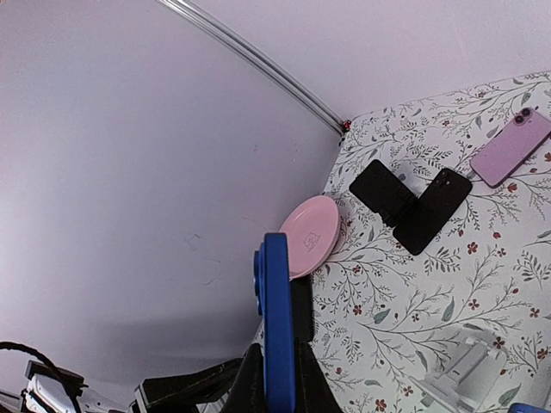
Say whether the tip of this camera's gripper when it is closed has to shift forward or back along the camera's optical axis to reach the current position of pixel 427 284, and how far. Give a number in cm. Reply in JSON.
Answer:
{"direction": "forward", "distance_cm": 27.6}

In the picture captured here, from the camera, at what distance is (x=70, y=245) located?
49.1 centimetres

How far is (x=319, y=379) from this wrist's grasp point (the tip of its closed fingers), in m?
0.03

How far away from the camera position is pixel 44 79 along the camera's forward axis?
1.451 feet

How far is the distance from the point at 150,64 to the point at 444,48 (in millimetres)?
600

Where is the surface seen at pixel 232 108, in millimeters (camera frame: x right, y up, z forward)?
(-104, 225, 658)

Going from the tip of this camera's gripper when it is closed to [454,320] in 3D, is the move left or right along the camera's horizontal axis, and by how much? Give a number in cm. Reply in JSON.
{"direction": "right", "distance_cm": 22.7}

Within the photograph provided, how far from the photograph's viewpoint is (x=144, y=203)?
1.870ft

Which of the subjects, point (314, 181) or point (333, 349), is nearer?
point (333, 349)

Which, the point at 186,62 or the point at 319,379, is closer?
the point at 319,379

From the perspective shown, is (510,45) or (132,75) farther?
(132,75)

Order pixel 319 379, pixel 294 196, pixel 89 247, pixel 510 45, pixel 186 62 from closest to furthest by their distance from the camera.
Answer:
pixel 319 379, pixel 510 45, pixel 89 247, pixel 186 62, pixel 294 196

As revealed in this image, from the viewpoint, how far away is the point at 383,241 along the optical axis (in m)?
0.48

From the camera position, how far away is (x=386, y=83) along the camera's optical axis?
1.896 ft

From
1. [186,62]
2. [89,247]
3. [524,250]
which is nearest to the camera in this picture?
[524,250]

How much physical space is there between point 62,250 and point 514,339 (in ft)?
2.46

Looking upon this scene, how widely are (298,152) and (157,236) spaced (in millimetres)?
403

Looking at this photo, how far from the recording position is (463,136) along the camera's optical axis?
1.404 feet

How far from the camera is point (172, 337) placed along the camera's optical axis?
0.60m

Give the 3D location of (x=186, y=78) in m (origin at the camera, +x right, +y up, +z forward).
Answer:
(-0.204, 0.285, 0.602)

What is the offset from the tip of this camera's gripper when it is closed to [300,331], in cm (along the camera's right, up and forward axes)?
(4.3, -18.6, 42.1)

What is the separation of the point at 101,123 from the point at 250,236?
0.42m

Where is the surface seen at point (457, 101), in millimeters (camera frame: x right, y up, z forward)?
(349, 200, 468)

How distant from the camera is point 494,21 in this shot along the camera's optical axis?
30.7cm

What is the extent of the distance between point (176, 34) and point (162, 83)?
0.13 m

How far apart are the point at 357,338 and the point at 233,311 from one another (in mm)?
346

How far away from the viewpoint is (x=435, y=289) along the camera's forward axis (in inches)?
13.99
